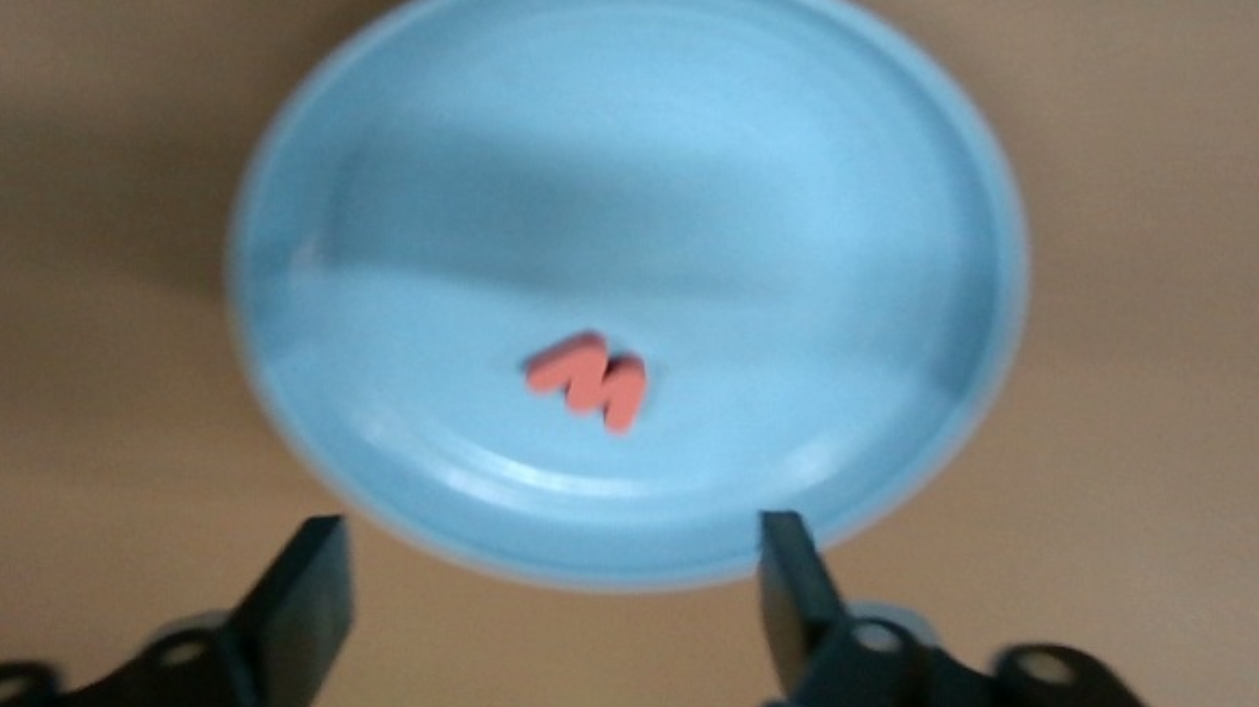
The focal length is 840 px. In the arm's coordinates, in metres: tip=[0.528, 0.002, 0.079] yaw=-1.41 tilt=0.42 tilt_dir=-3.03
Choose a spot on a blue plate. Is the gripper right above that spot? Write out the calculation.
Blue plate: at (675, 154)
Spot straight below the gripper: (573, 298)
Gap right in the image ≈ 0.027 m
Gap up in the image ≈ 0.043 m
Image right, in the arm's axes = (cos(yaw), sin(yaw)) = (cos(-1.41), sin(-1.41)) = (0.160, -0.987)
Image up, in the arm's axes = (-sin(yaw), cos(yaw)) = (0.987, 0.160)
Move = gap right · image right + gap up · image up = 0.027 · (0.160, -0.987) + 0.043 · (0.987, 0.160) = (0.047, -0.020) m
Goal = tip + move = (0.528, 0.002) + (0.047, -0.020) = (0.575, -0.018) m
Length of the move = √(0.047² + (-0.020)²) = 0.051 m
Lined up (within 0.02 m)? 0.051 ≥ 0.02, so no
